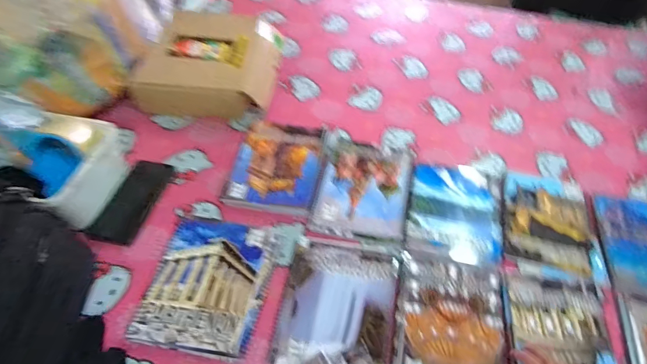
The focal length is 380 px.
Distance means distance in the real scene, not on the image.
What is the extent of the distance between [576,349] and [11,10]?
0.97m

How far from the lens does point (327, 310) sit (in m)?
0.56

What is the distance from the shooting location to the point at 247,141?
2.490ft

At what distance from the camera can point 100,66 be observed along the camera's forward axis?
2.508 feet

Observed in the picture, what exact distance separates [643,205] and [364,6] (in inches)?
33.79

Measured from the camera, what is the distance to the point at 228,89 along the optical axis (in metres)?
0.81

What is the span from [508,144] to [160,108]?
0.71 metres

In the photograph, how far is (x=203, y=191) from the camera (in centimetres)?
70.8

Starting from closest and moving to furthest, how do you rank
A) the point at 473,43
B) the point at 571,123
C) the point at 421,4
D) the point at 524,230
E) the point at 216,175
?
1. the point at 524,230
2. the point at 216,175
3. the point at 571,123
4. the point at 473,43
5. the point at 421,4

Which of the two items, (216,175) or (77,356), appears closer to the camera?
(77,356)

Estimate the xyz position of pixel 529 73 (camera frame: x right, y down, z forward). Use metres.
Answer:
(0.516, -0.271, 0.910)

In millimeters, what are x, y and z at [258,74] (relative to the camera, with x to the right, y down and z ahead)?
(-132, -226, 837)

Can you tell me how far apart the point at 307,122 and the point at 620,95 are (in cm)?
75.1

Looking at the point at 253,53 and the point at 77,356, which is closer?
the point at 77,356

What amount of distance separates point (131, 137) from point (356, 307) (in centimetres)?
54.0

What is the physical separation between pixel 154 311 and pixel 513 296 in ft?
1.73

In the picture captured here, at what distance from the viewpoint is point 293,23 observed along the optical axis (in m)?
1.04

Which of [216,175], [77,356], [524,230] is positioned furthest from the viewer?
[216,175]

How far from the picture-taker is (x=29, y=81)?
26.68 inches

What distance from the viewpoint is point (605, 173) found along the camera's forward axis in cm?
71.4

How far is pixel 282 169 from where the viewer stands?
71.0cm

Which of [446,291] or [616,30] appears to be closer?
[446,291]

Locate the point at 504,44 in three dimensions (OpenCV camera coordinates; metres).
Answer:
(0.488, -0.369, 0.990)
